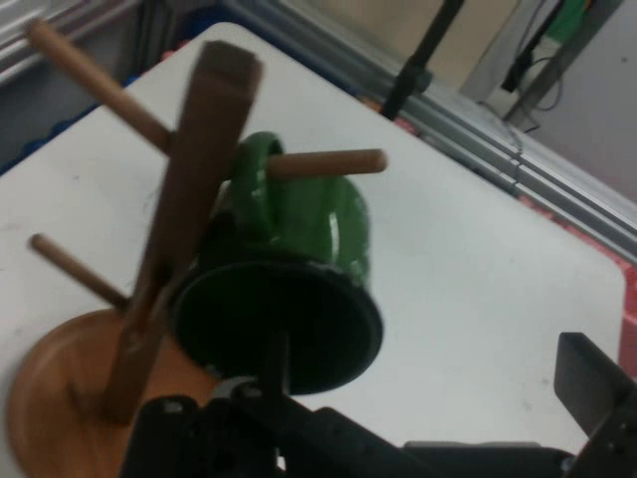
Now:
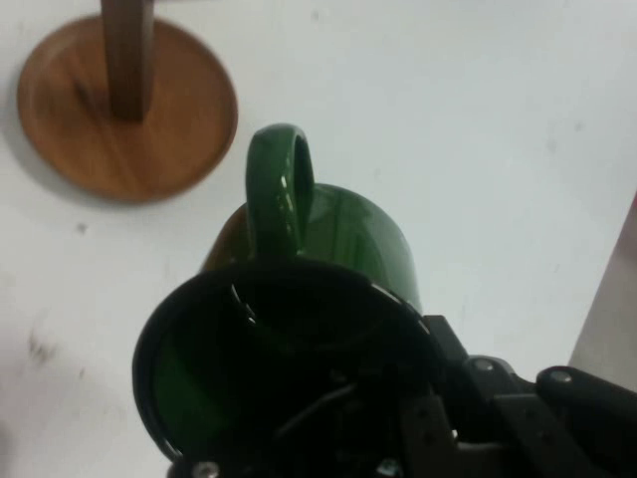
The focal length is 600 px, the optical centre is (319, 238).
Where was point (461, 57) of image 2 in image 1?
[437, 327]
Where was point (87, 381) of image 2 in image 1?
out of view
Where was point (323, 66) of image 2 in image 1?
hidden
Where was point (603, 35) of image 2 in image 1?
[554, 296]
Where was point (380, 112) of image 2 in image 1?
[373, 388]
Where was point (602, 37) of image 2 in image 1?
[554, 298]
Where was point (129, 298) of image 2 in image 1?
out of view
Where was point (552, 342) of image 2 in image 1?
out of view
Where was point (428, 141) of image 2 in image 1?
[422, 415]
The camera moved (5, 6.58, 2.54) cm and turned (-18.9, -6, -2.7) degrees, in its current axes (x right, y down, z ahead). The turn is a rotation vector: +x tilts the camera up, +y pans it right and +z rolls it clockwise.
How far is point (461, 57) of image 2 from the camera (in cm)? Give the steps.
Match in image 1: (437, 327)
Lens distortion: small
With the camera's turn undone = (437, 327) rotated by (18.9, 6, 2.7) degrees = (505, 134)
Shift in y = 134 − 57 = 77 px
Pixels from centre = 134 − 238 = -104 px
Depth = (focal length × move down − pixels from centre × move ahead) / shift = (600 × 6.58 − (-104) × 2.54) / 77 = (3948 − (-264.16)) / 77 = 4212.16 / 77 = 54.7 cm
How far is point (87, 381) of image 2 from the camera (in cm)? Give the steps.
Match in image 1: out of view, so can't triangulate
Estimated depth ≈ 38.5 cm
